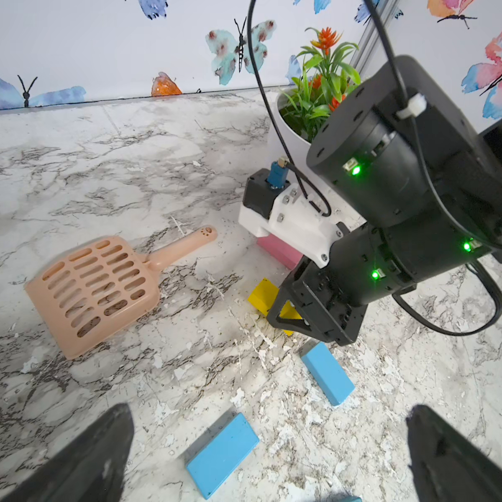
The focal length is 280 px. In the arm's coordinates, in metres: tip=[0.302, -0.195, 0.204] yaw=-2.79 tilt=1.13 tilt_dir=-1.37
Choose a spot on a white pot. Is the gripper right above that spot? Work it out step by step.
White pot: pixel (291, 125)
Where the gripper would land: (204, 452)
Gap right in the picture ≈ 0.056 m
Gap up in the picture ≈ 0.322 m
Picture right, in the arm's axes = (cos(yaw), sin(yaw)) = (cos(-2.79), sin(-2.79)) = (-0.939, -0.344)
Picture up, in the arm's axes = (-sin(yaw), cos(yaw)) = (0.344, -0.939)
Move = gap right × picture right + gap up × picture up = 0.056 × (-0.939, -0.344) + 0.322 × (0.344, -0.939) = (0.058, -0.322) m
Goal = tip + move = (0.302, -0.195) + (0.058, -0.322) = (0.360, -0.517) m
Distance to move = √(0.058² + (-0.322)²) = 0.327 m
Lined up (within 0.02 m)? 0.327 ≥ 0.02, so no
